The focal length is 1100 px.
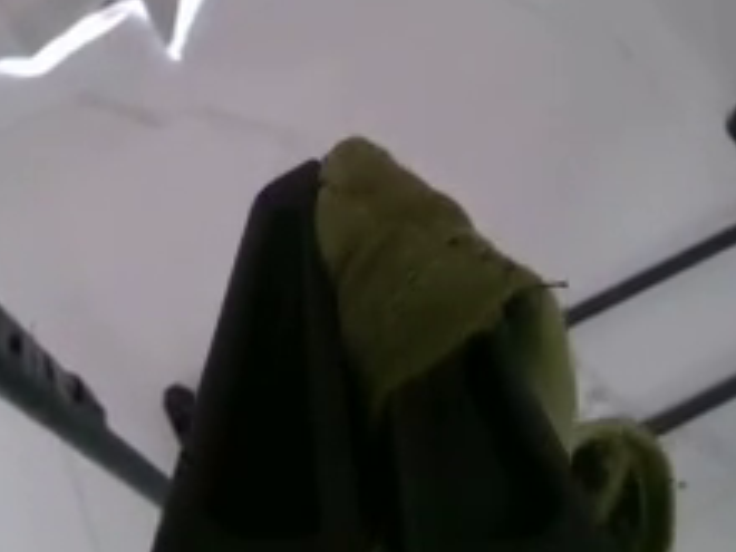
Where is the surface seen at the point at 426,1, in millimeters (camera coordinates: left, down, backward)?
(-72, -352, -1398)

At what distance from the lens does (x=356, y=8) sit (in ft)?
4.612

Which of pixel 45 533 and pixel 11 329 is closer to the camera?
pixel 11 329

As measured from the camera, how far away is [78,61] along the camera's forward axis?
141.9 cm

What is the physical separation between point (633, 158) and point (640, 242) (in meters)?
0.106

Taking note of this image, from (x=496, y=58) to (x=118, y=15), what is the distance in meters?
0.496

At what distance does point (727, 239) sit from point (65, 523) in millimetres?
783

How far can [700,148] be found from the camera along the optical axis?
1272 mm

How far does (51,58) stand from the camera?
1.419 metres

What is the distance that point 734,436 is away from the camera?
1.141 m

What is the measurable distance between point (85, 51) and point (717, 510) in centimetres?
94.4

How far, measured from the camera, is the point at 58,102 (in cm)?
139.9

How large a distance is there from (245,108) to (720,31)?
22.72 inches

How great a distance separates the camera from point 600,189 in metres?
1.268

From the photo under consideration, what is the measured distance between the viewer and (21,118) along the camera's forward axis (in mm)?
1394

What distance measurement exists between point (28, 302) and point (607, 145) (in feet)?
2.329

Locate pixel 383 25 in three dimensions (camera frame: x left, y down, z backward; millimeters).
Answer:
(-17, -321, -1392)

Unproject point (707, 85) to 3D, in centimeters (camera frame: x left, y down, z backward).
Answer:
(-39.0, -22.2, -130.3)

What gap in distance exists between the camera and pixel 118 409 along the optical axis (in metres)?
1.217
